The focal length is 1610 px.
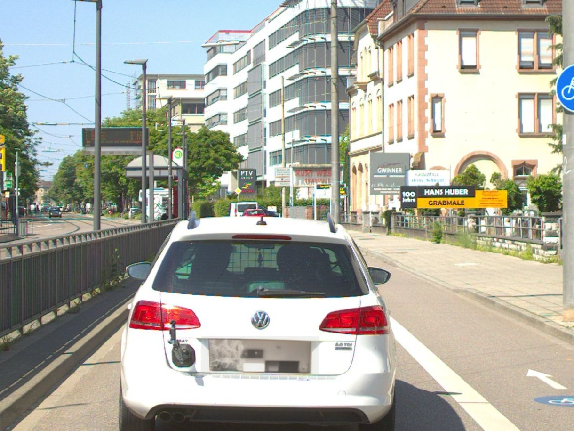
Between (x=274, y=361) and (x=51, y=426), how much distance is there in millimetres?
2843

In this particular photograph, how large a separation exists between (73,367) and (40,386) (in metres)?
1.44

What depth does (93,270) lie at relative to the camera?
874 inches

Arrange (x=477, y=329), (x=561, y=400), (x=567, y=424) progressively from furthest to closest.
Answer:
1. (x=477, y=329)
2. (x=561, y=400)
3. (x=567, y=424)

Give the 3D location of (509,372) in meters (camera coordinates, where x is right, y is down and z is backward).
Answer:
(2.15, 1.50, -15.59)

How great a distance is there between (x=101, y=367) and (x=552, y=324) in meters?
7.07

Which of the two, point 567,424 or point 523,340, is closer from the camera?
point 567,424

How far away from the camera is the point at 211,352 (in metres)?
9.12

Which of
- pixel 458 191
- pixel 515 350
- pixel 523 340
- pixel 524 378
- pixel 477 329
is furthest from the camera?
pixel 458 191

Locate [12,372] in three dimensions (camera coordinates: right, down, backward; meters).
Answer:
(-2.36, 1.35, -13.91)

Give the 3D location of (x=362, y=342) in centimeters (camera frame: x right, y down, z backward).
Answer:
(42, 70, -900)

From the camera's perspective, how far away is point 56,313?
723 inches

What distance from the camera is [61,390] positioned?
518 inches

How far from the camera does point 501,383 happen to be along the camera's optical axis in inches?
576

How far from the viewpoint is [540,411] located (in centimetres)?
1268

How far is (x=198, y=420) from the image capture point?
9.05m

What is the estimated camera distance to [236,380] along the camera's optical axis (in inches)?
363

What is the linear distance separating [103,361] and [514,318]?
8.68 metres

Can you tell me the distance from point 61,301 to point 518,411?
24.4 feet

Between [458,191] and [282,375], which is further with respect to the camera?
[458,191]

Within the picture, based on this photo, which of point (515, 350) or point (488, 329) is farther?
point (488, 329)

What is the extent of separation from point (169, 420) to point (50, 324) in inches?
342

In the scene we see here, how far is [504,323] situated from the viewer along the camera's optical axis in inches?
883
